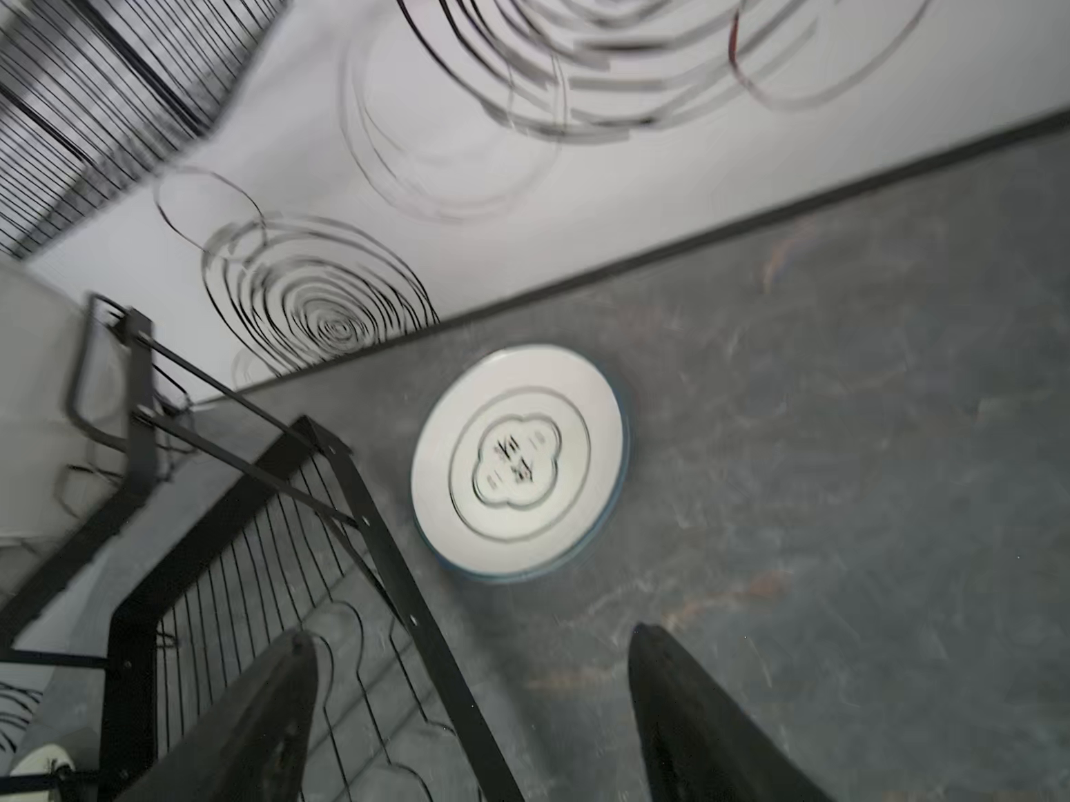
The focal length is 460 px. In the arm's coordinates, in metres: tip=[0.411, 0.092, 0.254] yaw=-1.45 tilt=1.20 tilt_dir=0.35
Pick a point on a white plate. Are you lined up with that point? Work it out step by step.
White plate: at (518, 464)
Spot straight below the gripper: (692, 737)
Error right in the picture: about -0.090 m
Error up in the picture: about 0.180 m
Picture right, in the arm's axes = (cos(yaw), sin(yaw)) = (cos(-1.45), sin(-1.45)) = (0.121, -0.993)
Picture up, in the arm's axes = (-sin(yaw), cos(yaw)) = (0.993, 0.121)
Move = error right * picture right + error up * picture up = -0.090 * (0.121, -0.993) + 0.180 * (0.993, 0.121) = (0.168, 0.111) m
New position = tip + move = (0.411, 0.092) + (0.168, 0.111) = (0.579, 0.203) m
Distance to move = sqrt(0.168^2 + 0.111^2) = 0.201 m
Lined up (within 0.02 m)? 0.201 >= 0.02, so no
